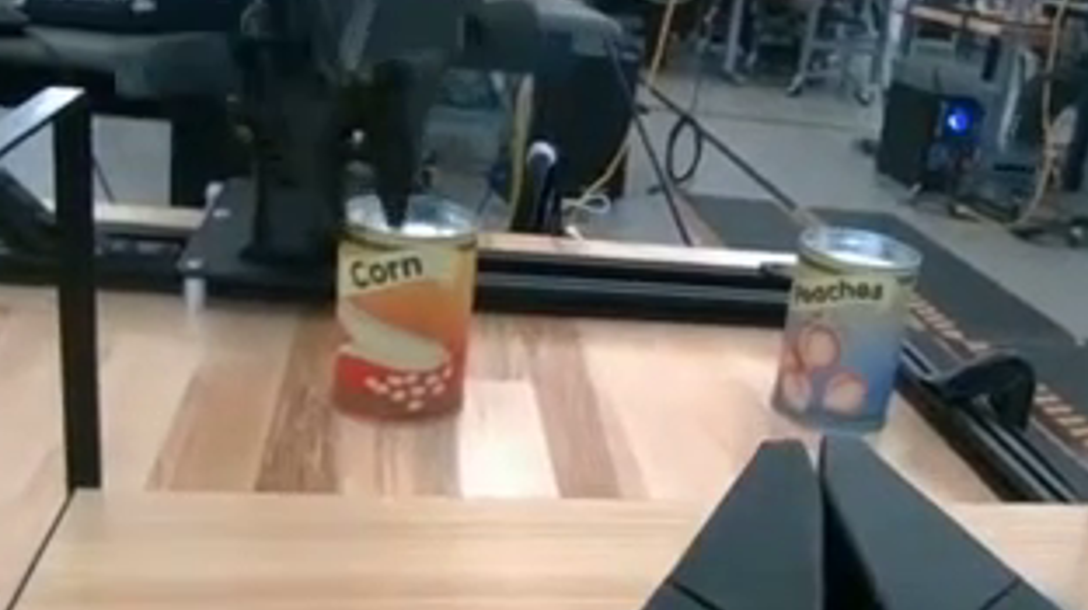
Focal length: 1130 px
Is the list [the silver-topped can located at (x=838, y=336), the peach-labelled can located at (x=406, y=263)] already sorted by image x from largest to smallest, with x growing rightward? yes
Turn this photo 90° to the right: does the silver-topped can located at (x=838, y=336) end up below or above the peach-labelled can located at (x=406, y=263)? below
